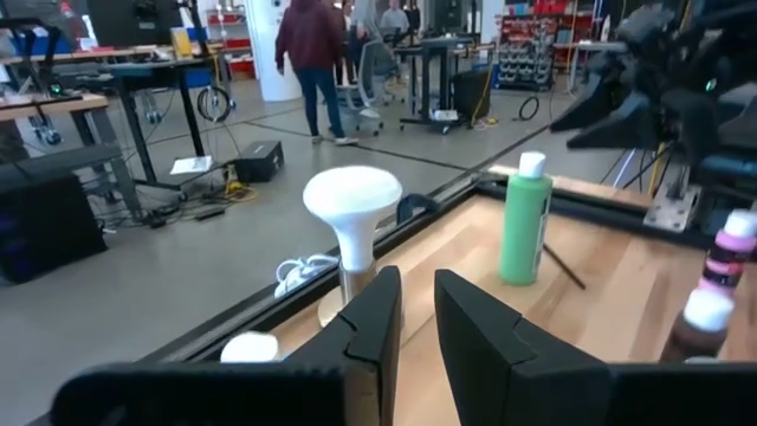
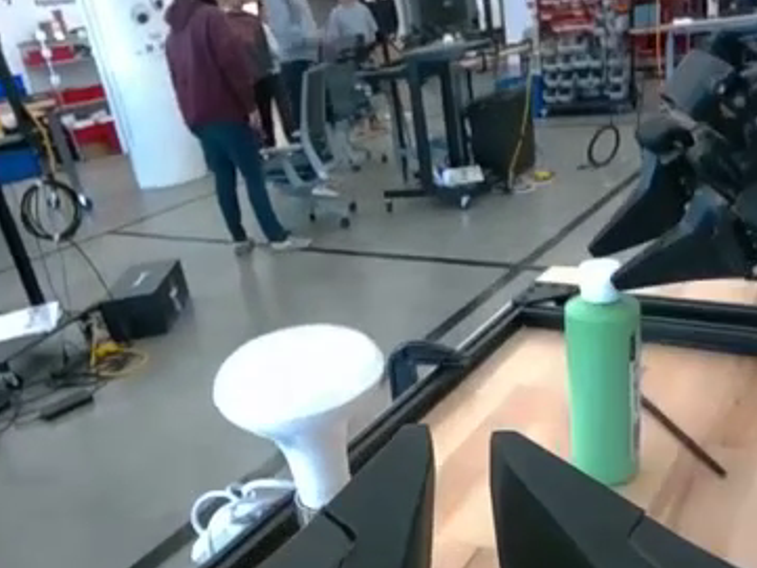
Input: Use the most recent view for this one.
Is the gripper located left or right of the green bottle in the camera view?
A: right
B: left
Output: B
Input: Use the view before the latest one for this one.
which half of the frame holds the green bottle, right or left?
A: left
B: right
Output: B
